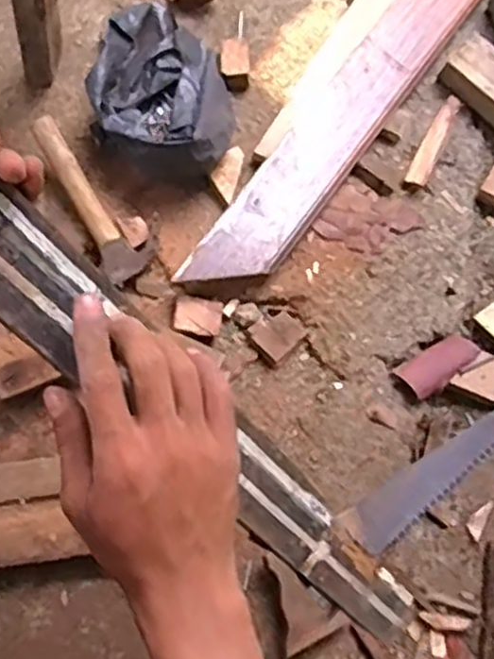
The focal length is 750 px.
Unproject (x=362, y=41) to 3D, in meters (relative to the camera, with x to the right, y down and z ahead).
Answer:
(0.145, -0.372, 0.965)

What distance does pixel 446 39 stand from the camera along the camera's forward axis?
0.998 metres

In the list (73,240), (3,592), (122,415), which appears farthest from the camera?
(73,240)

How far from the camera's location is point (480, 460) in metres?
0.885

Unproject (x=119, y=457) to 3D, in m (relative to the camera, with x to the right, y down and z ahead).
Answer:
(-0.062, 0.061, 0.358)

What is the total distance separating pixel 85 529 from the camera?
1.240ft

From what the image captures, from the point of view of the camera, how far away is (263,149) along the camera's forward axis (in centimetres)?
91.9

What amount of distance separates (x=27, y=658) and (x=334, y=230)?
0.591 meters

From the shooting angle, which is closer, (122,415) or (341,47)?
(122,415)

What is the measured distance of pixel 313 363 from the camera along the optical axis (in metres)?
0.892

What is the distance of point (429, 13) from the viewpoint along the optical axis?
98.8 centimetres

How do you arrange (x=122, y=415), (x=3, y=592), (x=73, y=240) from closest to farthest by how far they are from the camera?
1. (x=122, y=415)
2. (x=3, y=592)
3. (x=73, y=240)

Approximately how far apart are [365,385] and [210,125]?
35.2cm

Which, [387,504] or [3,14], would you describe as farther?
[3,14]

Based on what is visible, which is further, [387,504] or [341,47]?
[341,47]

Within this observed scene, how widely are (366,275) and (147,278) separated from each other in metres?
0.264

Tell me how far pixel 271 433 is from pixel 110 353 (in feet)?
1.697

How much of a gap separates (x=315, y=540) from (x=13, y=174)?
1.122 feet

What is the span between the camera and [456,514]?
0.861 m

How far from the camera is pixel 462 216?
0.964 m

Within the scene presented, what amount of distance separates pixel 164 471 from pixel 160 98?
669mm

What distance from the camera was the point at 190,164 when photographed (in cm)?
90.8

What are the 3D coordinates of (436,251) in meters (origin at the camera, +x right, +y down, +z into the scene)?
(0.229, -0.098, 0.945)
